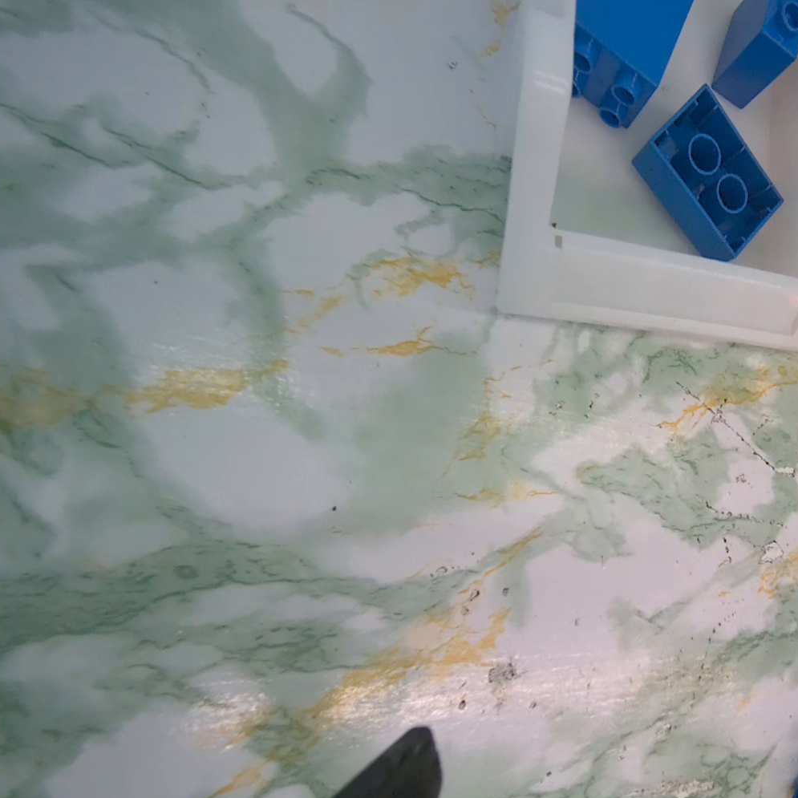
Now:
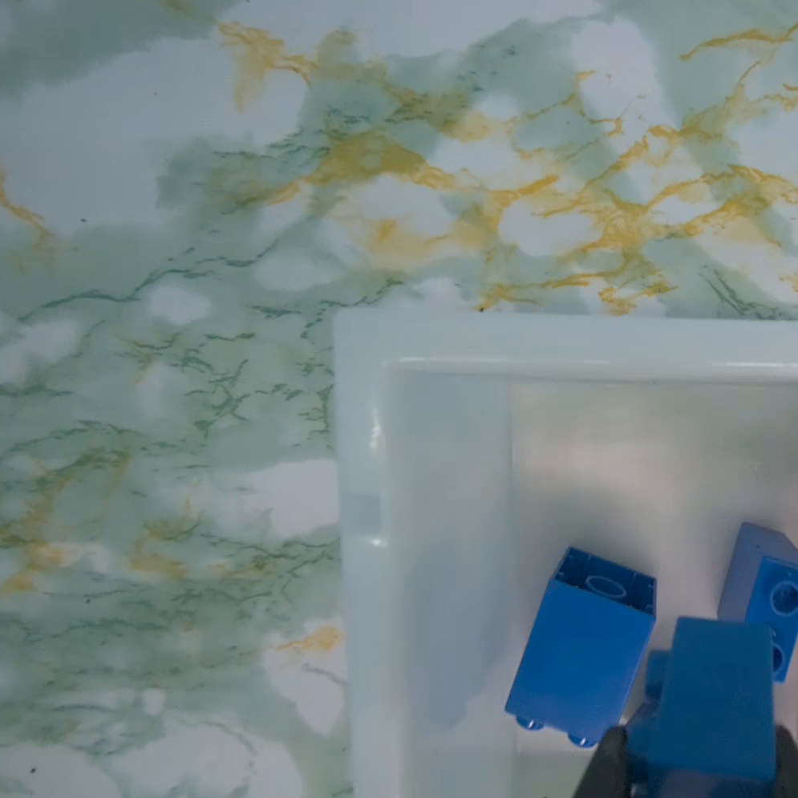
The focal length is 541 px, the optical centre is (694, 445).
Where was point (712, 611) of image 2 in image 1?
[708, 84]
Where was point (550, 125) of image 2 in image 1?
out of view
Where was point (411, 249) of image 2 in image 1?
out of view
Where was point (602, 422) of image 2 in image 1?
out of view
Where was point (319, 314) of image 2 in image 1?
out of view
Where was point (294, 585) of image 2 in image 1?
out of view
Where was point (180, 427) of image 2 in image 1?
out of view
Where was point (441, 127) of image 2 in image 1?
out of view
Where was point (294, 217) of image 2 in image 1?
out of view
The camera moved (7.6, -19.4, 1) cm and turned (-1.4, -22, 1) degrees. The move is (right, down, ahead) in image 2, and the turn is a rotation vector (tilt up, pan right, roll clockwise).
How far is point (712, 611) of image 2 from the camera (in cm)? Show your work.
Match in image 1: (708, 84)
Lens distortion: small, but non-square pixels can throw off triangulation
Estimated depth ≈ 18.6 cm
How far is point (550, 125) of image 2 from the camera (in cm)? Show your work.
Match in image 1: out of view, so can't triangulate
Estimated depth ≈ 17.1 cm
